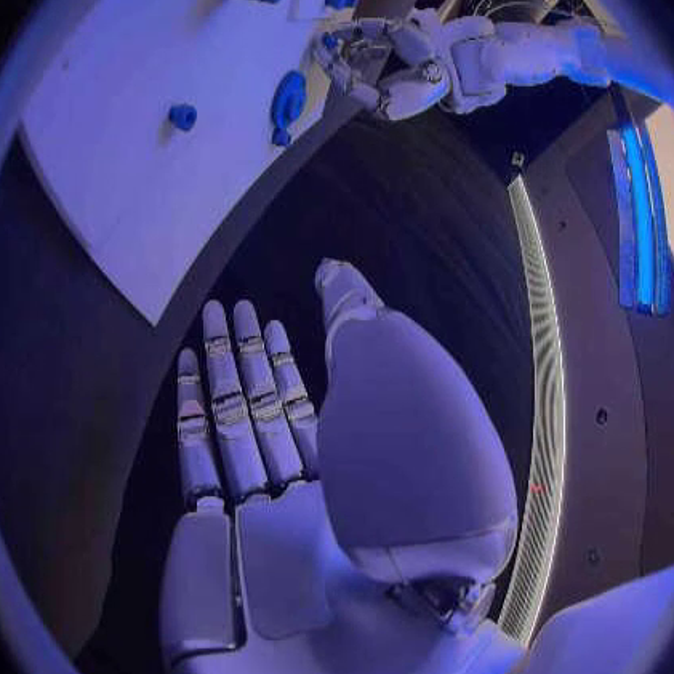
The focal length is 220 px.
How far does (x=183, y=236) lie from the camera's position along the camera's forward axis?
0.169 metres

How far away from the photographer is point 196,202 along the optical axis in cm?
16.4

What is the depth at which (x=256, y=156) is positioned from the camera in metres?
0.218

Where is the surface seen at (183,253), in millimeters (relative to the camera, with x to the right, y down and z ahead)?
(-155, -69, 180)

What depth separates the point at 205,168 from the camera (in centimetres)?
15.2

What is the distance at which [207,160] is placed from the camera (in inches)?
5.84

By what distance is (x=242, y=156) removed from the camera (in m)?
0.193

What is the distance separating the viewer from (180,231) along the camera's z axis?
0.530 ft

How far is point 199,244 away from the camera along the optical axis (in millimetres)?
199

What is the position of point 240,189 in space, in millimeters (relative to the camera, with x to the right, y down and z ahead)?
(-118, -145, 226)

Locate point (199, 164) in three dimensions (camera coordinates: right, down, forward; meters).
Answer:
(-0.118, -0.119, 0.141)

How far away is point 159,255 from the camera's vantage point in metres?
0.146
